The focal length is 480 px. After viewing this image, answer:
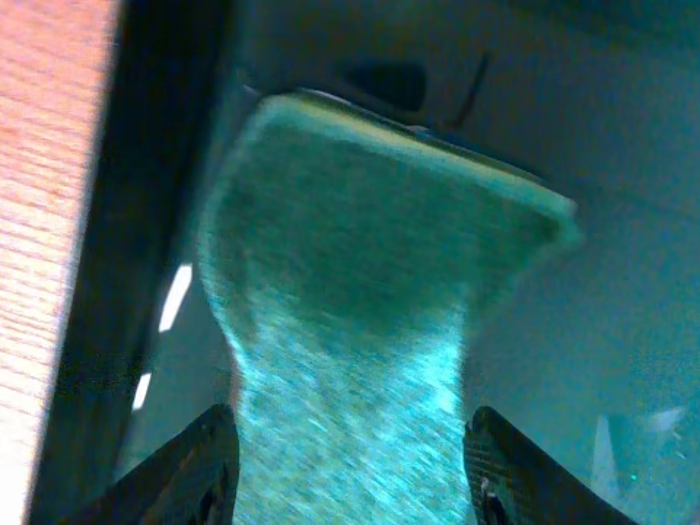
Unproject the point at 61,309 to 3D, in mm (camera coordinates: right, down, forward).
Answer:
(-80, 13, 131)

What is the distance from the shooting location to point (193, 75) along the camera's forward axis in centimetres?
10.9

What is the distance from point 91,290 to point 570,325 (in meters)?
0.13

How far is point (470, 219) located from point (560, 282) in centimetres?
5.0

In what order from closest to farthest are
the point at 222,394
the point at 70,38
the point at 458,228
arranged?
the point at 458,228 → the point at 70,38 → the point at 222,394

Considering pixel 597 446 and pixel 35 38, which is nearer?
pixel 35 38

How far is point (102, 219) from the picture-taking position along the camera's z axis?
12.0cm

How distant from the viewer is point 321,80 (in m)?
0.11

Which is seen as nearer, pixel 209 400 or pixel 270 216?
pixel 270 216

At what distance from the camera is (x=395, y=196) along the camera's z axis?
0.09 metres

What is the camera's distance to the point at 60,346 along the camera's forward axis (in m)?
0.13

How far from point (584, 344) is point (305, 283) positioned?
0.273 feet

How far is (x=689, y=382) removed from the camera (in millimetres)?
133

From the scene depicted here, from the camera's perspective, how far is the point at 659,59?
107mm

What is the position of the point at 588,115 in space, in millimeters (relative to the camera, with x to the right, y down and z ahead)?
(57, -35, 111)

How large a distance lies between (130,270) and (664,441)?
159 millimetres

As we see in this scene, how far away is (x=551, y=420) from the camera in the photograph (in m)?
0.14

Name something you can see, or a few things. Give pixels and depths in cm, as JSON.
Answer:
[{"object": "green sponge", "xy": [363, 293], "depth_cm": 9.5}]
